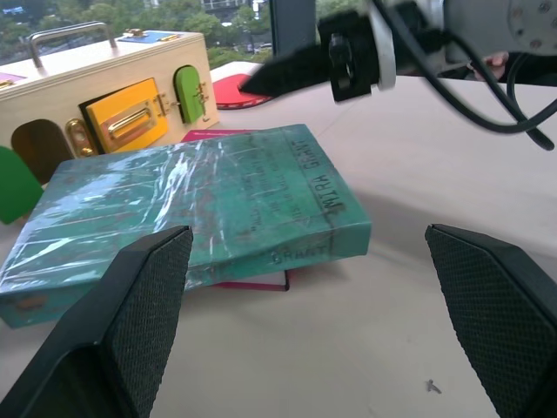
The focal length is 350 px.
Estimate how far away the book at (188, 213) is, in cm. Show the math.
Actual size ≈ 22.8 cm
Edge pixels: (12, 250), (342, 181)
Apparent size = sqrt((342 - 12)^2 + (250 - 181)^2) = 337 px
Depth = focal length * actual size / apparent size = 350 * 22.8 / 337 = 23.7 cm
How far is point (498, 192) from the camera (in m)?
0.320
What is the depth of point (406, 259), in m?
0.263
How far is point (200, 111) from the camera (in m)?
0.462
